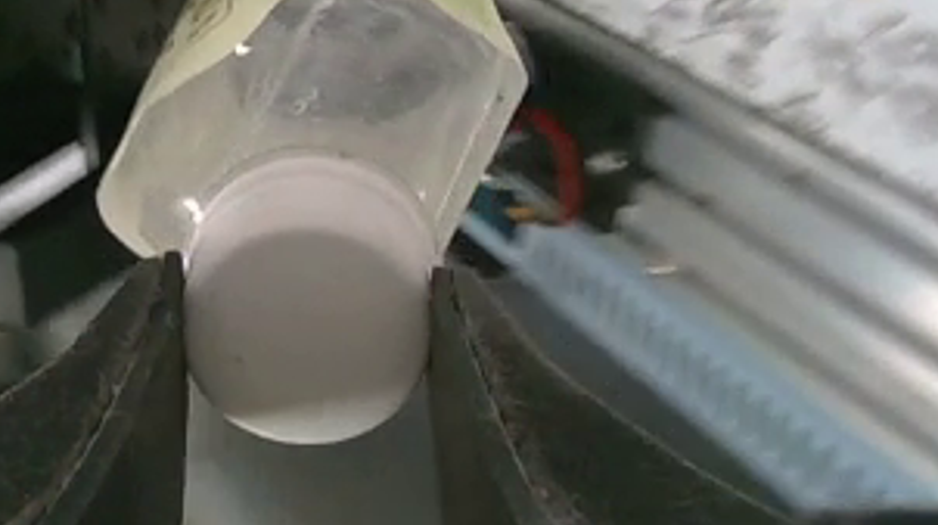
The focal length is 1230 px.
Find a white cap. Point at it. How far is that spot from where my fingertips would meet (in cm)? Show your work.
Where the fingertips would meet: at (314, 286), depth ≈ 14.9 cm
White cap: at (312, 256), depth ≈ 14.1 cm
Ahead = object depth − fingertip depth = 14.1 − 14.9 = -0.8 cm
Right of the fingertips ≈ 0.0 cm
Down from the fingertips ≈ -0.4 cm
Distance = √(ahead² + right² + down²) = √((-0.8)² + 0.0² + (-0.4)²) = 0.9 cm
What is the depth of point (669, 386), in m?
0.526
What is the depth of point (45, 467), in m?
0.084
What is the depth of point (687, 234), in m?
0.511
